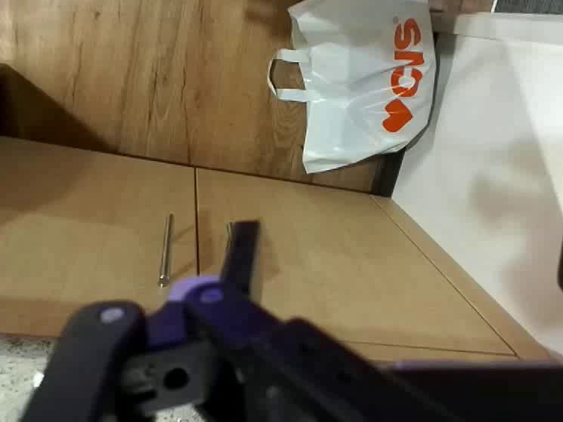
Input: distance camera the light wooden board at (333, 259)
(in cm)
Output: About 90.2 centimeters from the camera.
